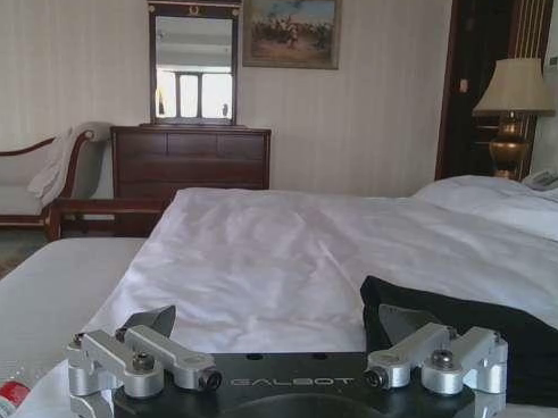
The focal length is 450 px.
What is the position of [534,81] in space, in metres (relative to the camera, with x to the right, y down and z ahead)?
(1.417, -0.711, 2.556)

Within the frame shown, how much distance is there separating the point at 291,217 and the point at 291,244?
282 millimetres

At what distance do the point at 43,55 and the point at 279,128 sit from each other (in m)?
1.963

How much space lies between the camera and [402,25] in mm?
3817

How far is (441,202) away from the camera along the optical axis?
1812 mm

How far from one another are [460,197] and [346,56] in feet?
7.929

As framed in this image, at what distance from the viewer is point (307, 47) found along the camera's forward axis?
3714mm

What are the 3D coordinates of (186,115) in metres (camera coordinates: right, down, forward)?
(-0.756, -0.770, 3.646)

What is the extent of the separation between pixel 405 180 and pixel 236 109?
1.614 m

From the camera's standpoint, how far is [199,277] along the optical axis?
2.595 ft

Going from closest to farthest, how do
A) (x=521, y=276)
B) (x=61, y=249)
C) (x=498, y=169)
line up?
(x=521, y=276) < (x=61, y=249) < (x=498, y=169)

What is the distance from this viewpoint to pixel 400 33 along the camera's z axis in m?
3.826

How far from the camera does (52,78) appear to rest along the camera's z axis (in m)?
3.456

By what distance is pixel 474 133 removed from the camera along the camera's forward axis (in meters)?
3.841

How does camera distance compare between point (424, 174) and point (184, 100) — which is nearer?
point (184, 100)

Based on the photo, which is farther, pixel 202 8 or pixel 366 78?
pixel 366 78

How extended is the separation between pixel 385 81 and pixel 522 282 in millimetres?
3263

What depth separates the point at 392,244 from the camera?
1093mm

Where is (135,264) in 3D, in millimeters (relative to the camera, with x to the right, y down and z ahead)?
(-319, 123, 983)

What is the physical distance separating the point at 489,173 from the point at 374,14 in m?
1.638

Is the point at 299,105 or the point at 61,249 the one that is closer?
the point at 61,249

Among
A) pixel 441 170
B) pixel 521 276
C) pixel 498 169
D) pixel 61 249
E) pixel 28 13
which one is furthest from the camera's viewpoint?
pixel 441 170

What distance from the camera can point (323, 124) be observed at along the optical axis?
3.859 metres
